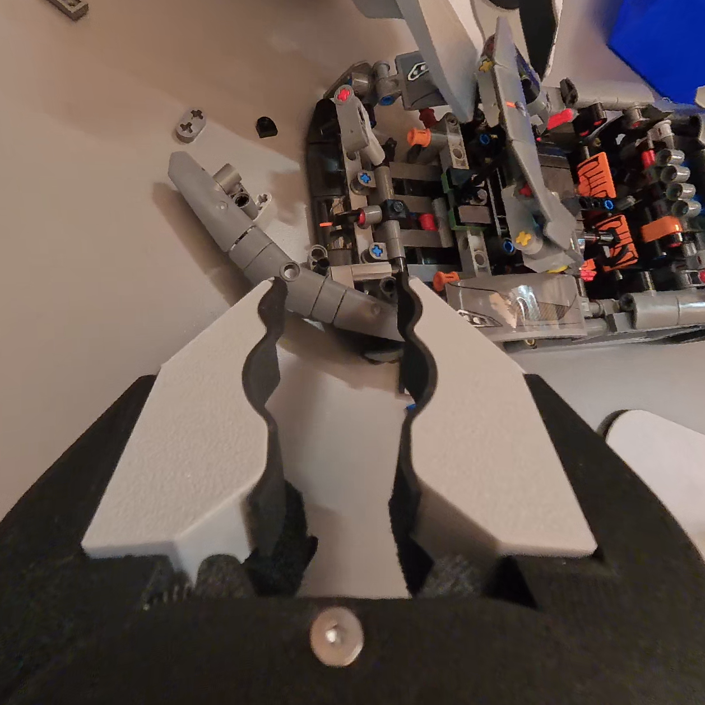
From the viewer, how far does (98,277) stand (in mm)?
151

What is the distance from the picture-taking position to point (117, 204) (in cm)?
15.7

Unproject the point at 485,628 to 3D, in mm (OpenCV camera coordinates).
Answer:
(15, 30, 53)

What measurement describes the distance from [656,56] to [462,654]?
383 mm

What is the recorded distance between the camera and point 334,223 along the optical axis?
178 mm

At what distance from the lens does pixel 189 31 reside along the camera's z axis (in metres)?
0.179

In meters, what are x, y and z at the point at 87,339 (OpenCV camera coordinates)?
(-0.088, -0.005, 0.147)

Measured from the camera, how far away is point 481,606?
0.055 metres

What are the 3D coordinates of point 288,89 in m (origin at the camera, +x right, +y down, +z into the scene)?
(-0.029, -0.119, 0.194)

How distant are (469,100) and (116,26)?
141 mm

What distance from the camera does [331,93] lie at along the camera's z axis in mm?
185

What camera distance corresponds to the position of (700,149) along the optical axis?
0.191 m

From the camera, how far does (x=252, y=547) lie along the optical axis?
7.6 centimetres

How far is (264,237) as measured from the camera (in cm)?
15.5
